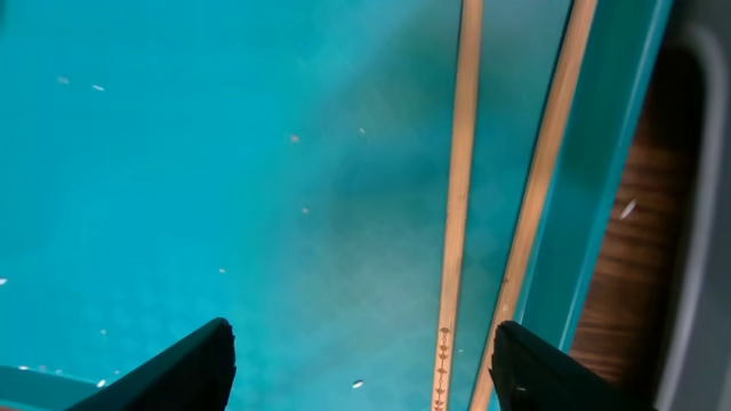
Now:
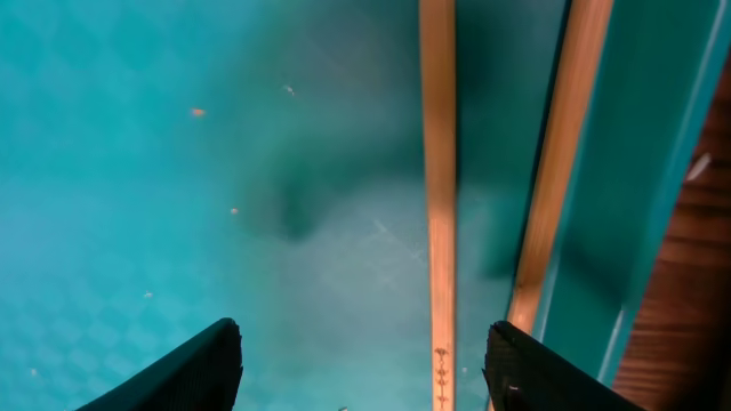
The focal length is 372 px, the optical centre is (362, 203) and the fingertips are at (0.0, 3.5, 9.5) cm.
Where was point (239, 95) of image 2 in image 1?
[324, 130]
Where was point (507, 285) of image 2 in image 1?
[497, 281]
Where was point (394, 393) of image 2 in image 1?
[403, 369]
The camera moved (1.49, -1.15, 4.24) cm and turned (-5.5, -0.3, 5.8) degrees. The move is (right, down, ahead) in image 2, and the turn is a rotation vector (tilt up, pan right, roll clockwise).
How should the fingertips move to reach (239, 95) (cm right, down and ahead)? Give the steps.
In image 1: (324, 130)
Lens distortion: small
Without the rotation = (324, 130) rotated by (5.5, 0.3, -5.8) degrees = (316, 96)
Disparity in x = 316 - 239 = 77 px
Pixels from centre = 316 - 362 = -46 px
Depth = (focal length · move right - pixels from centre · move ahead) / disparity = (372 · 1.49 - (-46) · 4.24) / 77 = (554.28 - (-195.04)) / 77 = 749.32 / 77 = 9.7 cm
Right of the camera = (x - centre x) · depth / focal length = (239 - 362) · 9.7 / 372 = -3.2 cm
Down from the camera = (y - centre y) · depth / focal length = (95 - 203) · 9.7 / 372 = -2.8 cm
From the fingertips = (right, down, depth) - fingertips = (-3.2, -2.8, 9.7) - (0.0, 3.5, 9.5) = (-3.2, -6.3, 0.2) cm
Between the fingers? no
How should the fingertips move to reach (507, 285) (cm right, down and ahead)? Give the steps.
In image 1: (497, 281)
Lens distortion: small
Without the rotation = (497, 281) rotated by (5.5, 0.3, -5.8) degrees = (503, 231)
Disparity in y = 231 - 285 = -54 px
Pixels from centre = 231 - 203 = 28 px
Depth = (focal length · move down - pixels from centre · move ahead) / disparity = (372 · (-1.15) - 28 · 4.24) / (-54) = (-427.8 - 118.72) / (-54) = -546.52 / (-54) = 10.1 cm
Right of the camera = (x - centre x) · depth / focal length = (507 - 362) · 10.1 / 372 = 3.9 cm
Down from the camera = (y - centre y) · depth / focal length = (285 - 203) · 10.1 / 372 = 2.2 cm
From the fingertips = (right, down, depth) - fingertips = (3.9, 2.2, 10.1) - (0.0, 3.5, 9.5) = (3.9, -1.3, 0.6) cm
Between the fingers? maybe
